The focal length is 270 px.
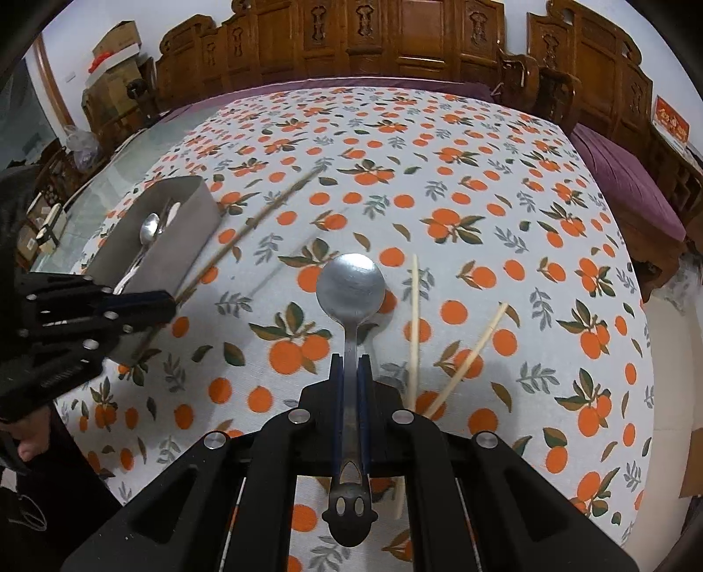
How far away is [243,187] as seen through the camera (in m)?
0.304

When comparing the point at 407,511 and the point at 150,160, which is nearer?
the point at 407,511

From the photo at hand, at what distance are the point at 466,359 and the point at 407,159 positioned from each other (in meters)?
0.248

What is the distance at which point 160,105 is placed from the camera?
1.211 m

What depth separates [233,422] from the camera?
0.165m

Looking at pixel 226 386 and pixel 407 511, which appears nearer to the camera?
pixel 407 511

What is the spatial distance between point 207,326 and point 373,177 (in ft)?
0.756

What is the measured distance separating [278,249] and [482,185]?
233mm

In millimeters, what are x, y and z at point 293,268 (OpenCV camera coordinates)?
(-48, -25, 227)

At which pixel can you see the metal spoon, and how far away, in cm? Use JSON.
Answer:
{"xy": [350, 282], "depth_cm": 15.7}

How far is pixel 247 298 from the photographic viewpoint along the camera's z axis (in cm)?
21.7

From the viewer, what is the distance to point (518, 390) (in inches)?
6.09

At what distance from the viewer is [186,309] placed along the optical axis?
21.8 centimetres

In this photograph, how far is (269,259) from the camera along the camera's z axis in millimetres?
236

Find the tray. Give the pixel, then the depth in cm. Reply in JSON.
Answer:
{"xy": [176, 247], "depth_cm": 21.7}

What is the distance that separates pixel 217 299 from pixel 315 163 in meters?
0.208

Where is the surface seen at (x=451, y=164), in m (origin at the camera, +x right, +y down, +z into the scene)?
(0.124, -0.162, 0.288)

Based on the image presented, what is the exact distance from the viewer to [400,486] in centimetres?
13.5

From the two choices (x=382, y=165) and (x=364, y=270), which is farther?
(x=382, y=165)
